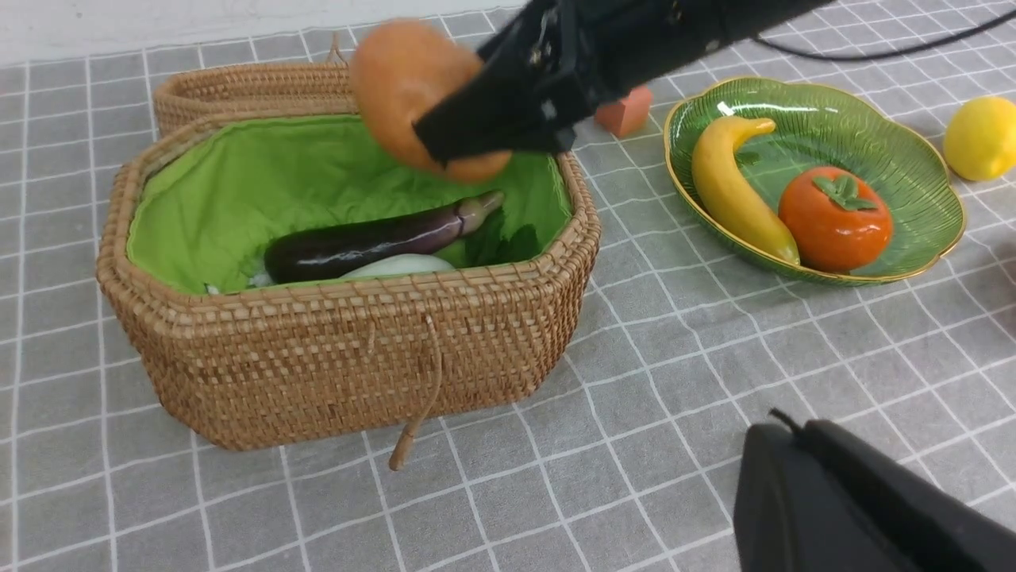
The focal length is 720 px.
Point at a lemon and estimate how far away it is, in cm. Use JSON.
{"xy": [980, 137], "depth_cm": 67.7}
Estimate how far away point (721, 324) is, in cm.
55.9
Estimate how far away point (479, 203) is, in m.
0.486
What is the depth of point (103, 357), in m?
0.482
